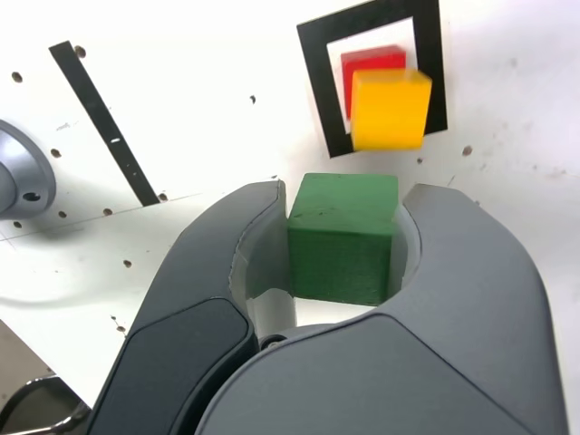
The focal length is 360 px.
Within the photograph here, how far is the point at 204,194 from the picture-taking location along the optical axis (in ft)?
1.102

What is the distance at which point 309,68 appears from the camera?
0.881 ft

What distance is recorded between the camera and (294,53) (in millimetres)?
264

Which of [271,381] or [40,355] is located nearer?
[271,381]

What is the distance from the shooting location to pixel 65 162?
0.330 m

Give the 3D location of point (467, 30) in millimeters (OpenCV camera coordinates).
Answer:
(127, -132, 247)

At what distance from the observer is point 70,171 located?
33.4cm

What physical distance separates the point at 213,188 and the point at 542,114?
280 mm

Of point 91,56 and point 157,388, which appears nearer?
point 157,388

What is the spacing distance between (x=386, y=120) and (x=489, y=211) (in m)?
0.179

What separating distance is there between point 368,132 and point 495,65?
0.130 metres

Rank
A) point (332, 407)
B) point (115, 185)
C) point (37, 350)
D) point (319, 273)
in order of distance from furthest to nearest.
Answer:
point (37, 350) > point (115, 185) > point (319, 273) > point (332, 407)

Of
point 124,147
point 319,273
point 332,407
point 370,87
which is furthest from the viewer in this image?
point 124,147

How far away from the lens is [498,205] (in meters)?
0.317

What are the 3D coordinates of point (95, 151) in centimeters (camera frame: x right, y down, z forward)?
(-17.5, -6.0, 32.1)

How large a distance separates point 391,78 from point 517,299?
17.2 centimetres

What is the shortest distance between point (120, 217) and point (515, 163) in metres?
0.370

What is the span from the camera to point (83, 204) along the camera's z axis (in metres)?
0.353

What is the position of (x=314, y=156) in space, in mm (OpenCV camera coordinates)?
(24, -53, 306)

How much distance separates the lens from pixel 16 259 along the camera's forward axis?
0.403 meters

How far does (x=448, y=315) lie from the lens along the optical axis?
62 millimetres

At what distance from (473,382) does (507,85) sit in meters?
0.282
